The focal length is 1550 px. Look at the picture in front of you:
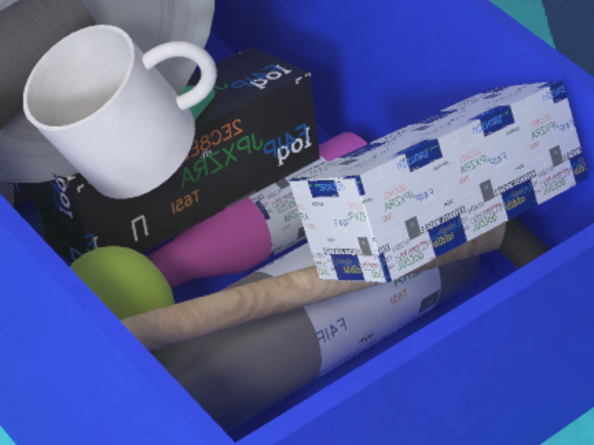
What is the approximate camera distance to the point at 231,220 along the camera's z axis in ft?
3.793

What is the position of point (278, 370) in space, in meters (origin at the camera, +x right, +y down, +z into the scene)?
(-0.013, 0.100, 1.054)

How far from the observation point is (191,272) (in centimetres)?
115.1

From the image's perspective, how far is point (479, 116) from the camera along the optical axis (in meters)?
1.023

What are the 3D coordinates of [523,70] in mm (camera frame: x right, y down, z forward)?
(159, -107, 1094)

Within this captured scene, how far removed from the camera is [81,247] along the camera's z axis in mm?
1094

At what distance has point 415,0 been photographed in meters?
1.154

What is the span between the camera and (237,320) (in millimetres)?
994

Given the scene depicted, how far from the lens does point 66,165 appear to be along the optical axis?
1080mm

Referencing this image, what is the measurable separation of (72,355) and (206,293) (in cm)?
27.5

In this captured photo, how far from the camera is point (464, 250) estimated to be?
1.088 meters

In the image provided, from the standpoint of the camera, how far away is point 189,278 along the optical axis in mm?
1153

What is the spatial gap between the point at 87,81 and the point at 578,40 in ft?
3.650

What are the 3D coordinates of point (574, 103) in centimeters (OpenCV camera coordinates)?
(18.9, -8.1, 106.7)

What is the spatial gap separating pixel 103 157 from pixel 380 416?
25.2cm
